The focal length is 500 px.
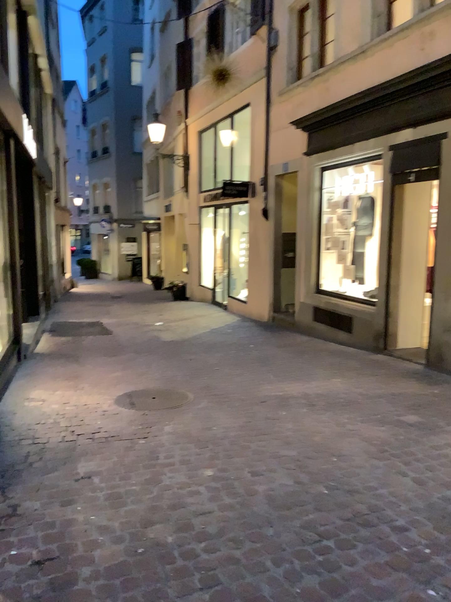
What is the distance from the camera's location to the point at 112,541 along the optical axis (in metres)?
2.27

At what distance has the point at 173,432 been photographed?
365 cm

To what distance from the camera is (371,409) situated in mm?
4148

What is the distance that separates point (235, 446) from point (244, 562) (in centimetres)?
125

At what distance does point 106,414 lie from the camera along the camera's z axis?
4031 millimetres

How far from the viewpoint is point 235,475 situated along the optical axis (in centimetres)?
294

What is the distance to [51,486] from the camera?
2762 millimetres

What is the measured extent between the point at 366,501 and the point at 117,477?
4.57 feet

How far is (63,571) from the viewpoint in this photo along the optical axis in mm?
2059

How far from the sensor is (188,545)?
88.5 inches

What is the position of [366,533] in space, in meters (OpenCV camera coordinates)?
(0.67, 1.12, 2.34)

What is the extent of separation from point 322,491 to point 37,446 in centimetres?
186

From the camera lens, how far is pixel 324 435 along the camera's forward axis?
3588 mm

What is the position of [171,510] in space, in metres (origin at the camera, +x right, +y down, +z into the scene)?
(-0.27, 1.10, 2.54)

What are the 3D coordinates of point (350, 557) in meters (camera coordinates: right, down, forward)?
(0.54, 1.14, 2.16)
